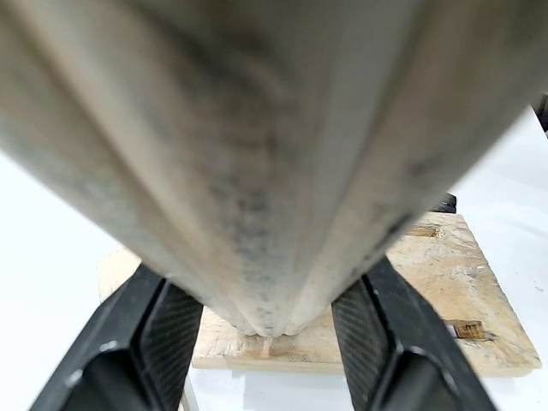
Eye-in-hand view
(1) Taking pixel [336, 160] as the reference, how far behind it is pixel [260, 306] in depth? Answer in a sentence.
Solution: Pixel [260, 306] is 0.035 m farther back.
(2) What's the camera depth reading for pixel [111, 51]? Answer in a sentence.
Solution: Pixel [111, 51] sits about 0.027 m away.
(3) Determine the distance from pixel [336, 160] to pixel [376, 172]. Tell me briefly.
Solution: Straight line: 0.007 m.
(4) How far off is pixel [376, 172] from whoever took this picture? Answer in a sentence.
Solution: It's roughly 0.038 m from the lens.
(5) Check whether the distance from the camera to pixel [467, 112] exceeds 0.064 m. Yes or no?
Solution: No.
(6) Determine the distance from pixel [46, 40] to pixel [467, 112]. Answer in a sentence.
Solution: It's about 0.048 m.
